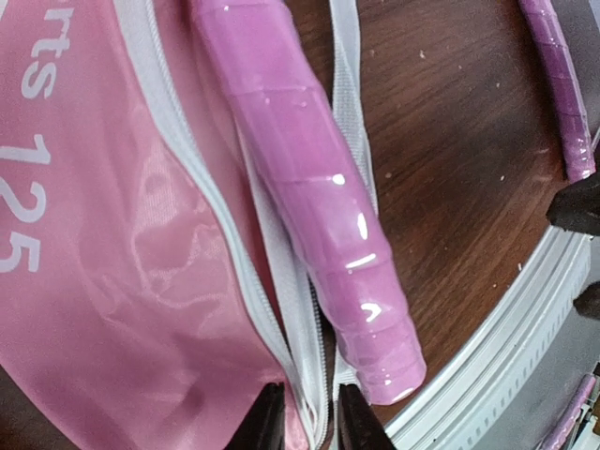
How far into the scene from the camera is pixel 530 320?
0.204 meters

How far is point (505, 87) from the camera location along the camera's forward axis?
0.151 metres

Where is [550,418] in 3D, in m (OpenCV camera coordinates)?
(0.364, 0.275, 0.320)

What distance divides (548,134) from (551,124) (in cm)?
1.1

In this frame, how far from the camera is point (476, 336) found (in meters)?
0.172

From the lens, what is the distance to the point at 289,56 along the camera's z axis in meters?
0.073

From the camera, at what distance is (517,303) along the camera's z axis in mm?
189

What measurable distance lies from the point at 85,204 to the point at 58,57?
0.161 feet

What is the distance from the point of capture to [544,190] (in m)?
0.186

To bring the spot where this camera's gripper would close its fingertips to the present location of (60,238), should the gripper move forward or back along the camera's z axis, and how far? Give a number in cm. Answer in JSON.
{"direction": "back", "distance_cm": 1.8}

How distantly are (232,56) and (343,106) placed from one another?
0.163ft

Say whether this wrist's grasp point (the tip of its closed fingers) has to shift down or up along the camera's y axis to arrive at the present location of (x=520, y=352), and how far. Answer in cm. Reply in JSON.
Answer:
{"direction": "down", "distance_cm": 4.4}

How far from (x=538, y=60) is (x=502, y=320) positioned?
19.4 cm

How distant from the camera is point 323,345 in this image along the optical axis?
0.397ft

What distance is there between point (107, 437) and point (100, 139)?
102 millimetres

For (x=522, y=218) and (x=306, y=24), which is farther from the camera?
(x=522, y=218)

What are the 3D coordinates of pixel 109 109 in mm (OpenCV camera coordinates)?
(-59, -37, 76)

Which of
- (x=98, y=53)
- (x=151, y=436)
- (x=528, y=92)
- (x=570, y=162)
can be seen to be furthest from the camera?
(x=570, y=162)

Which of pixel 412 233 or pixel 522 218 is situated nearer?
pixel 412 233

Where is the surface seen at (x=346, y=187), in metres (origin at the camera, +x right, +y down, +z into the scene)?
(0.010, -0.013, 0.085)

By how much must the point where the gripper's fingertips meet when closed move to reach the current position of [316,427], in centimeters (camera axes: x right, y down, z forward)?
(0.2, 2.8, 2.3)

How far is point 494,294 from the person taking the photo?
17.3cm

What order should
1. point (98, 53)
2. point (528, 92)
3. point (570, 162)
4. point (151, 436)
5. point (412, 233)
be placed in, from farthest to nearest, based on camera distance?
point (570, 162), point (528, 92), point (412, 233), point (151, 436), point (98, 53)

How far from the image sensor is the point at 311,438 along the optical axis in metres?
0.117

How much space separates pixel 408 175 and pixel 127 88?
111 mm

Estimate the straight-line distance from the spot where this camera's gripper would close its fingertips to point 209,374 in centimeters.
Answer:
3.7
